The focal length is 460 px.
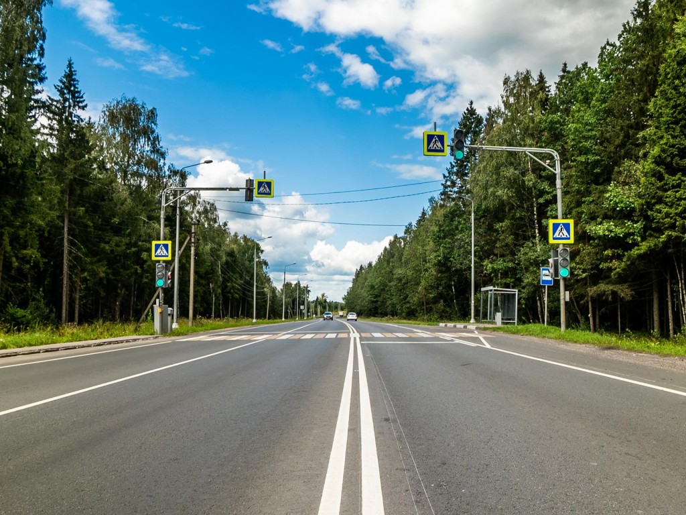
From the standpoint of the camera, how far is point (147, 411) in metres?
6.10

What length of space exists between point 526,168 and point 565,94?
18.7 ft

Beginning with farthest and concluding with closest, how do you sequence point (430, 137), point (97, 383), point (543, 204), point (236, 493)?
point (543, 204)
point (430, 137)
point (97, 383)
point (236, 493)

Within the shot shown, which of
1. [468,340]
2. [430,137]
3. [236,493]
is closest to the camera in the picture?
[236,493]

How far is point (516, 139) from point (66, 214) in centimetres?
3350

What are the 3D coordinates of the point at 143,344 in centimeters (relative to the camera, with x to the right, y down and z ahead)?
(-818, 356, 1902)

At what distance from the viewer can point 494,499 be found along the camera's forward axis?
3.26m

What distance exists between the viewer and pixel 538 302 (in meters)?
34.9

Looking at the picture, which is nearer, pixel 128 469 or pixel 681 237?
pixel 128 469

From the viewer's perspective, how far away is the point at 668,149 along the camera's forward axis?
17219mm

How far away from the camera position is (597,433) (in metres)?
4.96

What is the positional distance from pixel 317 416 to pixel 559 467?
2.91 meters

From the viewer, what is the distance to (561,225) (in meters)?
18.8

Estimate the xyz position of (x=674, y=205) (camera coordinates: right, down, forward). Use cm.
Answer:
(1219, -191, 1702)

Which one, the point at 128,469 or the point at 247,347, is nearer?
the point at 128,469

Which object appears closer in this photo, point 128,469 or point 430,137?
point 128,469

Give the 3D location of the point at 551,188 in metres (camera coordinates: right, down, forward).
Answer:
(14.19, -4.71, 31.50)

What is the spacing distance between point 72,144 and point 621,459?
131ft

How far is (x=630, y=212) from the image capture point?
1997 cm

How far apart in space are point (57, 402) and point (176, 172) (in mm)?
43296

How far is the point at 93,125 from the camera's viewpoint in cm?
4188

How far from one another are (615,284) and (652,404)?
17987mm

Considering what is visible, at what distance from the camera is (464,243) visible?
4603 cm
